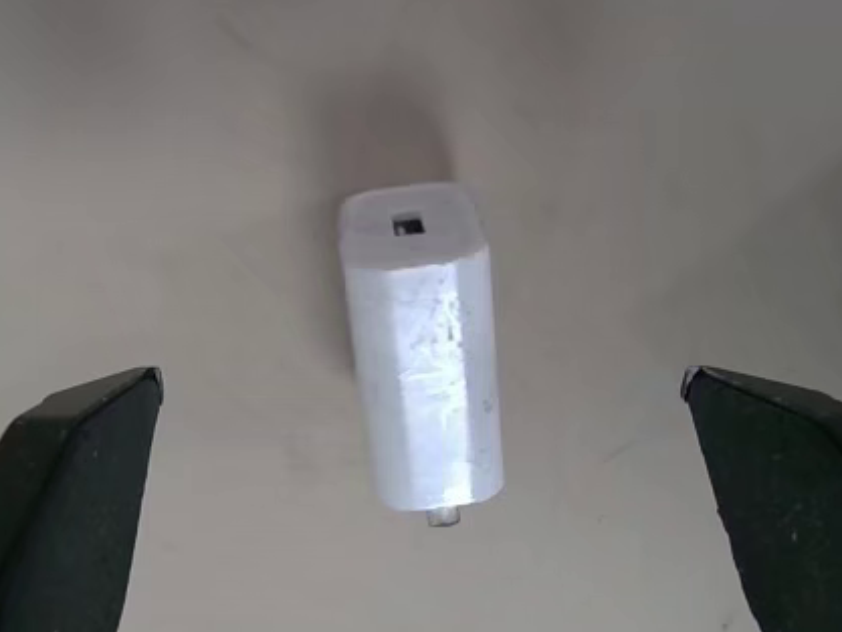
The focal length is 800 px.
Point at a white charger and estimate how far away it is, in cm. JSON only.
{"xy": [423, 348], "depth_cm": 13.4}
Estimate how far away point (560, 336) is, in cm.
16.6
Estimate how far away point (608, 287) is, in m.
0.16
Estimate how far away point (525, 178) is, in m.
0.15
